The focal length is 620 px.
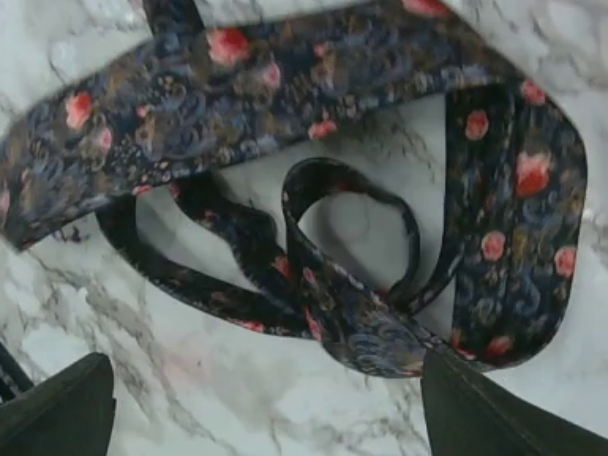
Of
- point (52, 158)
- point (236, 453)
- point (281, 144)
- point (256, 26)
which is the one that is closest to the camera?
point (281, 144)

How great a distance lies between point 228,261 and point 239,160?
0.08 meters

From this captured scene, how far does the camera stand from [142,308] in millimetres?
350

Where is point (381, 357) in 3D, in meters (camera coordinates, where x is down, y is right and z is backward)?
(0.057, 0.034, -0.268)

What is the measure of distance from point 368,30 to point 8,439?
216 mm

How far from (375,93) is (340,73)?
2.0cm

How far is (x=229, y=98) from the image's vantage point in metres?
0.27

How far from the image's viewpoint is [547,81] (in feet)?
0.92

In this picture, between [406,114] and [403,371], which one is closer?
[403,371]

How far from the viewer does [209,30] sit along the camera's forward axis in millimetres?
290

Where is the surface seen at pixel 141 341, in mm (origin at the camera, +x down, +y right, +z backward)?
(66, -95, -354)

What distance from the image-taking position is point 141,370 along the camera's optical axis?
35.8cm

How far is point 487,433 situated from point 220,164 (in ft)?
0.66

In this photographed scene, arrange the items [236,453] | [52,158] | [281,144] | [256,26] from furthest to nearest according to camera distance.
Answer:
[236,453], [52,158], [256,26], [281,144]

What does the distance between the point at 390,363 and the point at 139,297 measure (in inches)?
6.14

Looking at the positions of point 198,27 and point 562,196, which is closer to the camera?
point 562,196

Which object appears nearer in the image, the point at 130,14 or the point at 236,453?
the point at 130,14

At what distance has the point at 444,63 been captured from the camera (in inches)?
9.44

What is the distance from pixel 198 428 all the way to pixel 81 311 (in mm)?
98

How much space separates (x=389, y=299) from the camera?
30.5 centimetres

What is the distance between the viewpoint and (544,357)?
299 millimetres

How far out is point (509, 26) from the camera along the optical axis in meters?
0.28

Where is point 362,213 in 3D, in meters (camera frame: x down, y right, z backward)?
(-0.007, 0.029, -0.309)
